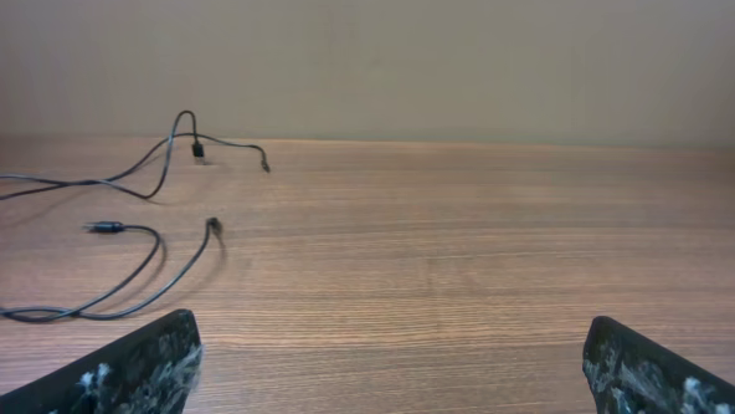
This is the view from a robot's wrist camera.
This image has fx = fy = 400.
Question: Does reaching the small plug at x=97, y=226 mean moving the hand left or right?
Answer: Hmm, left.

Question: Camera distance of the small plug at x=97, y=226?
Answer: I'd estimate 39.3cm.

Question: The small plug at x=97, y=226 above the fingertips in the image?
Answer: Yes.

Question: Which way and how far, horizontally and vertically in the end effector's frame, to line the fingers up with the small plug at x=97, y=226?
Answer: Move 29.6cm to the left and 13.2cm down.

